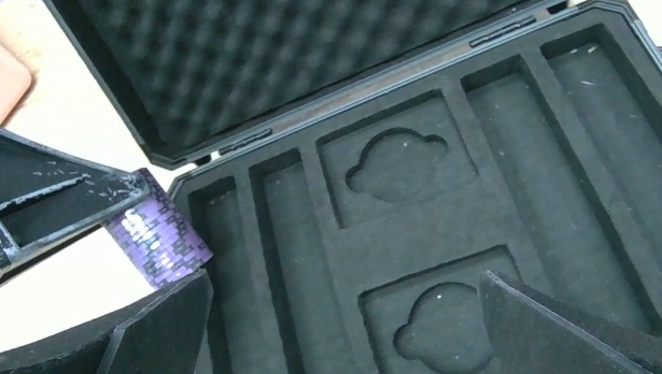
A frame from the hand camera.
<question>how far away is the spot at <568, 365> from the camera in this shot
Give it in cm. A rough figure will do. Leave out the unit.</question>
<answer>9</answer>
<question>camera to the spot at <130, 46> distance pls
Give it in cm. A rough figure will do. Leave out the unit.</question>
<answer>33</answer>
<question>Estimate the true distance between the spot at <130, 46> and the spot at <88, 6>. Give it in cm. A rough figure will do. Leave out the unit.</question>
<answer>4</answer>
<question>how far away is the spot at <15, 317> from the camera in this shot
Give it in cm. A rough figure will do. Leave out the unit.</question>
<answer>44</answer>
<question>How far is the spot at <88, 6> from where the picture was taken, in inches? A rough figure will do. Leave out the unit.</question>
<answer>12</answer>
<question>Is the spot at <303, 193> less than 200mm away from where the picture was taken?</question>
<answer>no</answer>
